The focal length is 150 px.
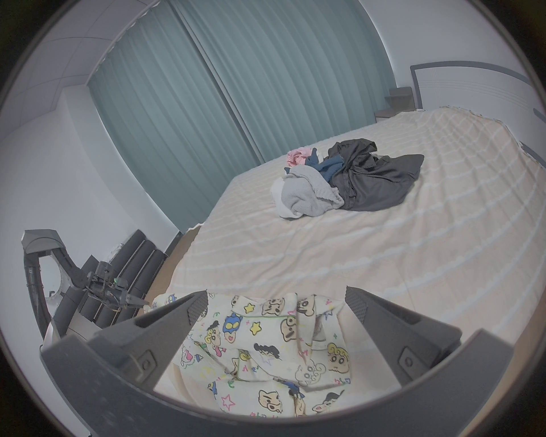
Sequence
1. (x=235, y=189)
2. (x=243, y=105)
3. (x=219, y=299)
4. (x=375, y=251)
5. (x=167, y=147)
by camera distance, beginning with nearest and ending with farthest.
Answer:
(x=375, y=251) → (x=219, y=299) → (x=235, y=189) → (x=243, y=105) → (x=167, y=147)

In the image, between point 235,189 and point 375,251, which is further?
point 235,189

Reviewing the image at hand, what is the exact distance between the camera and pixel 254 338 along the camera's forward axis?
20.0 centimetres

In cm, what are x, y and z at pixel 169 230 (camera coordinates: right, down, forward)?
(-152.2, 18.2, 191.0)

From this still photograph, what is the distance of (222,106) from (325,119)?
1018 millimetres

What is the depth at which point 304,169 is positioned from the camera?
47.0 centimetres

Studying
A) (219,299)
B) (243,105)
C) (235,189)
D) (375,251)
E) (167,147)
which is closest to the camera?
(375,251)

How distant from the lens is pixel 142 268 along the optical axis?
1.35m

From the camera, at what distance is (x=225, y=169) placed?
1.59m

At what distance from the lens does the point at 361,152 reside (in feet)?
1.24

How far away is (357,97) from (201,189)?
2.06 metres

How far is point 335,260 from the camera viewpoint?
0.30 m

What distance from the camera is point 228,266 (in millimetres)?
435

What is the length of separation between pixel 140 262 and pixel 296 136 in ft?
7.40

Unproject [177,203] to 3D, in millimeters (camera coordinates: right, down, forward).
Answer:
(-1344, -211, 1846)

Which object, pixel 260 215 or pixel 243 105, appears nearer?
pixel 260 215

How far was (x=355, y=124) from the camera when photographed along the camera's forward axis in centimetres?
124.8

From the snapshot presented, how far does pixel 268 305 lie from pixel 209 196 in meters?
1.82

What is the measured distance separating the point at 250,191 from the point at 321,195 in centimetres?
53.6

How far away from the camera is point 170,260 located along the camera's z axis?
1663 mm

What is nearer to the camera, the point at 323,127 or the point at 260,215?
the point at 260,215

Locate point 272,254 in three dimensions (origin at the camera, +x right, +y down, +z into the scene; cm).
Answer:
(0.0, 9.7, 39.4)

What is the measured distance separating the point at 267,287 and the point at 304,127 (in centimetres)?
147.4
